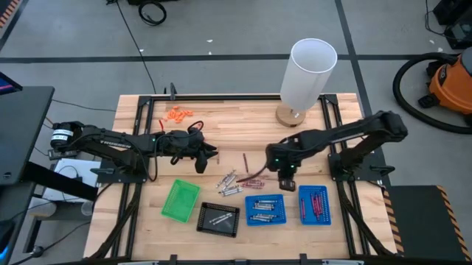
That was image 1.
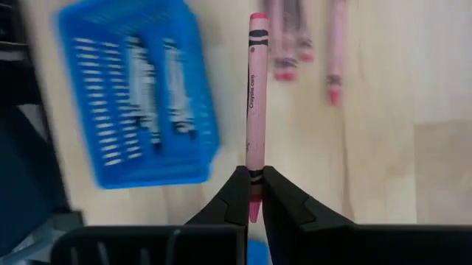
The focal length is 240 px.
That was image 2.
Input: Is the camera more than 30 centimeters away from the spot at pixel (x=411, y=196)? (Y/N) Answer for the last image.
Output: N.
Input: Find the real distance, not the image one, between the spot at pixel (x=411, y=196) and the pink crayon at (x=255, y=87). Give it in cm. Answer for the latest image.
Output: 16.3 centimeters.
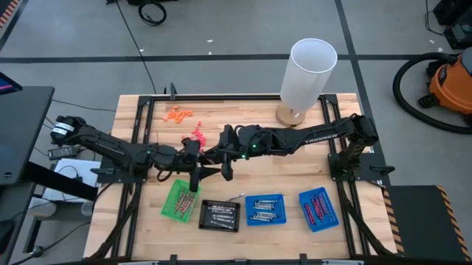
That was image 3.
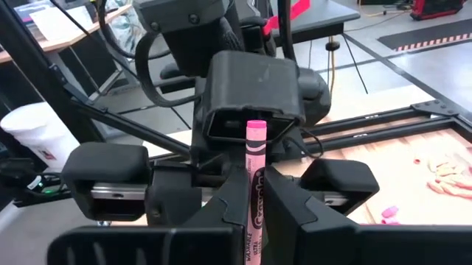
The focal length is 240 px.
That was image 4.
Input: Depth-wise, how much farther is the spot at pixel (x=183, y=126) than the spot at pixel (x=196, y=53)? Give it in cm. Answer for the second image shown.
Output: 3.6 centimeters.
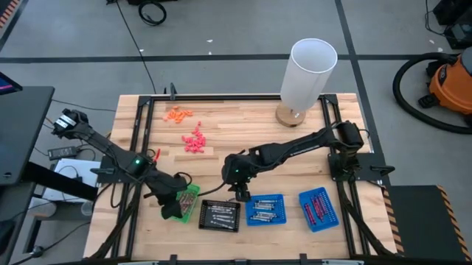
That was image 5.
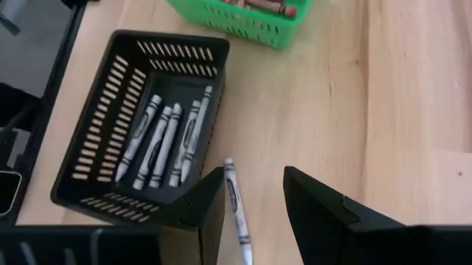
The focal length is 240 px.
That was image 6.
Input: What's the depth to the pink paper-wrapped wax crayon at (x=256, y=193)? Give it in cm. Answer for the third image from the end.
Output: 10.2 centimeters.
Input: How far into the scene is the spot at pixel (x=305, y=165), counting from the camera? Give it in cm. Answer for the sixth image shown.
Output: 20.2 centimeters.
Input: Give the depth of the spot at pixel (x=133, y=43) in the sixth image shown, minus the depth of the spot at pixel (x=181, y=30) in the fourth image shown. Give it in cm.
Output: 6.3 centimeters.
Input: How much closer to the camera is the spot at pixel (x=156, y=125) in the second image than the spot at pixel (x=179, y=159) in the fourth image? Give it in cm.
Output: 33.2 centimeters.
